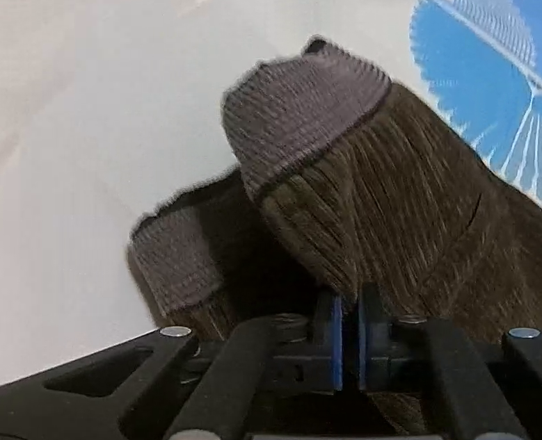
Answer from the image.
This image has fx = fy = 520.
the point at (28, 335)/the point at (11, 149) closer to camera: point at (28, 335)
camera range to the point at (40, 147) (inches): 9.6
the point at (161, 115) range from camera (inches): 10.9
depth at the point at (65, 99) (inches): 10.3
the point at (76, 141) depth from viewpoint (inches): 9.9
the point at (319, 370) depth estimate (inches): 4.2
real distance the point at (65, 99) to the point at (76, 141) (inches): 1.1
